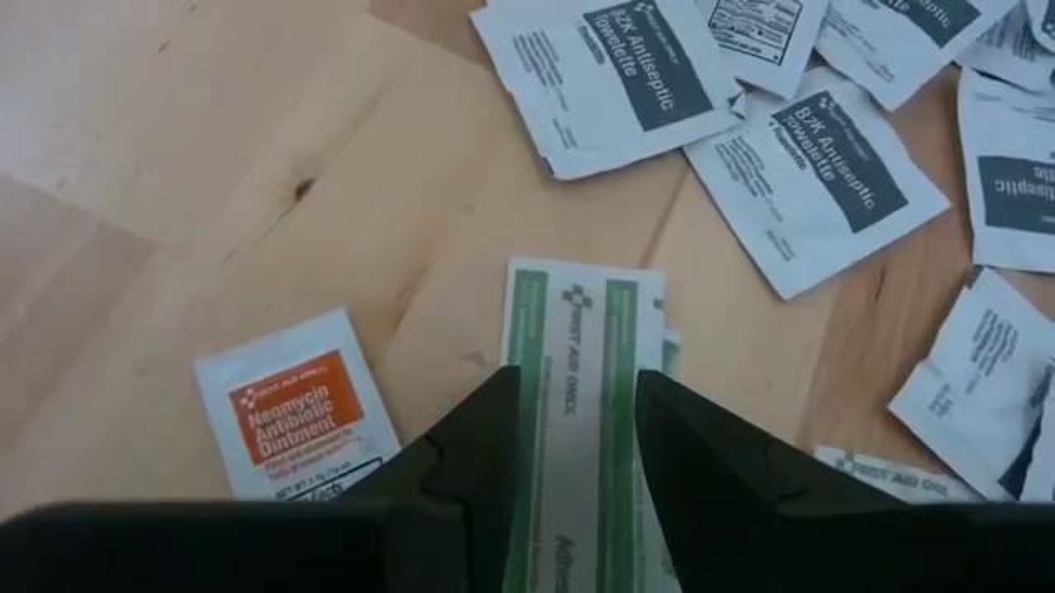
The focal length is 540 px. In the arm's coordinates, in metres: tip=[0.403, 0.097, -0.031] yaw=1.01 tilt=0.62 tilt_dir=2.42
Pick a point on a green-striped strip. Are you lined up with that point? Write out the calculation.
Green-striped strip: at (574, 396)
Going straight down, the gripper lands at: (575, 390)
Error right in the picture ≈ 0.000 m
Error up in the picture ≈ -0.001 m
Picture right, in the arm's axes = (cos(yaw), sin(yaw)) = (cos(1.01), sin(1.01)) = (0.532, 0.847)
Picture up, in the arm's axes = (-sin(yaw), cos(yaw)) = (-0.847, 0.532)
Move = error right × picture right + error up × picture up = 0.000 × (0.532, 0.847) + (-0.001) × (-0.847, 0.532) = (0.001, -0.001) m
Target = tip + move = (0.403, 0.097) + (0.001, -0.001) = (0.404, 0.096) m
Length of the move = √(0.001² + (-0.001)²) = 0.001 m
Lined up (within 0.02 m)? 0.001 < 0.02, so yes
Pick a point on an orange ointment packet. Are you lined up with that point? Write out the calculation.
Orange ointment packet: at (295, 410)
Going straight down, the gripper lands at: (575, 390)
Error right in the picture ≈ -0.057 m
Error up in the picture ≈ -0.005 m
Picture right, in the arm's axes = (cos(yaw), sin(yaw)) = (cos(1.01), sin(1.01)) = (0.532, 0.847)
Picture up, in the arm's axes = (-sin(yaw), cos(yaw)) = (-0.847, 0.532)
Move = error right × picture right + error up × picture up = -0.057 × (0.532, 0.847) + (-0.005) × (-0.847, 0.532) = (-0.026, -0.051) m
Target = tip + move = (0.403, 0.097) + (-0.026, -0.051) = (0.377, 0.046) m
Length of the move = √((-0.026)² + (-0.051)²) = 0.057 m
Lined up (within 0.02 m)? 0.057 ≥ 0.02, so no
